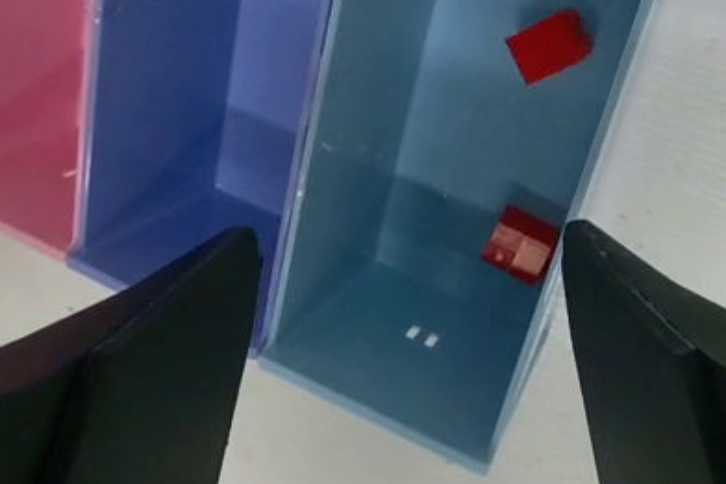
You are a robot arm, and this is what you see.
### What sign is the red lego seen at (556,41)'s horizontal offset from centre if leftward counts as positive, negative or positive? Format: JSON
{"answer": "negative"}

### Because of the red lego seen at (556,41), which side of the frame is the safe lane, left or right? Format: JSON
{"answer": "left"}

